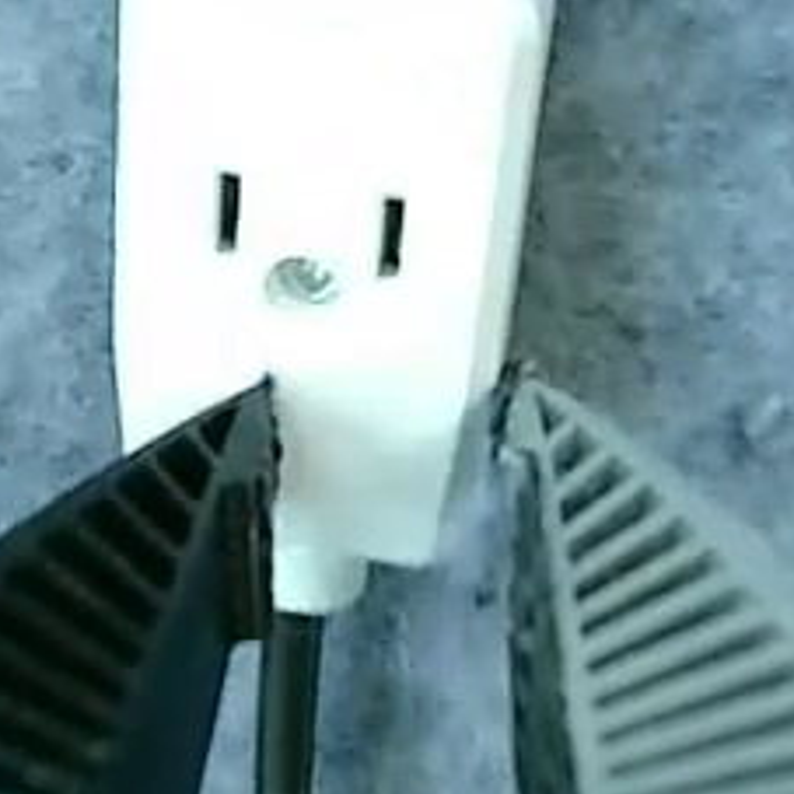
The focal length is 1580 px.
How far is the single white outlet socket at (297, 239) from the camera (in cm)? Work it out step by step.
Real size ~ 3.1 cm
Endpoints: (118, 215), (516, 270)
Apparent size = sqrt((516 - 118)**2 + (270 - 215)**2) = 402 px
Distance = focal length * real size / apparent size = 1580 * 3.1 / 402 = 12.2 cm
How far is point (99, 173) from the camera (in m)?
0.134
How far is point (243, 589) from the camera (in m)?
0.118
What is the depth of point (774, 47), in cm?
12.3
